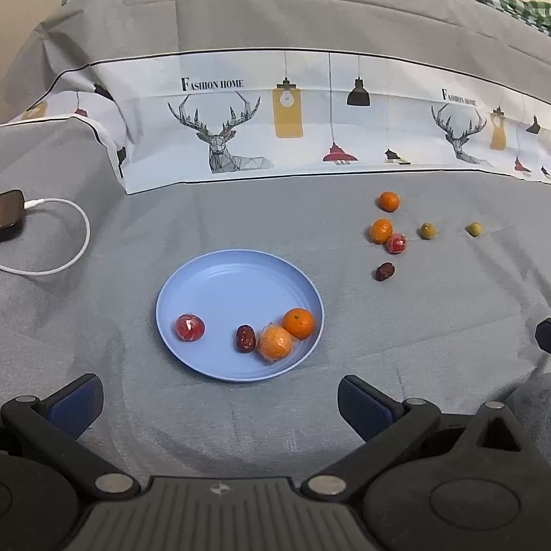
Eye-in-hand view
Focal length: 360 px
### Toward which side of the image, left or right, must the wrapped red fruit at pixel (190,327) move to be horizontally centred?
right

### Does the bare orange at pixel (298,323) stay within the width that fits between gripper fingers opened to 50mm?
yes

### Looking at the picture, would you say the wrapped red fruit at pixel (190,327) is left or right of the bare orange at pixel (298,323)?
left

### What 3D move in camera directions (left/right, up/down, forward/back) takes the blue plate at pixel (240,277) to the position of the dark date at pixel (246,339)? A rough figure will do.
4mm to the right, then 72mm down, then 77mm back

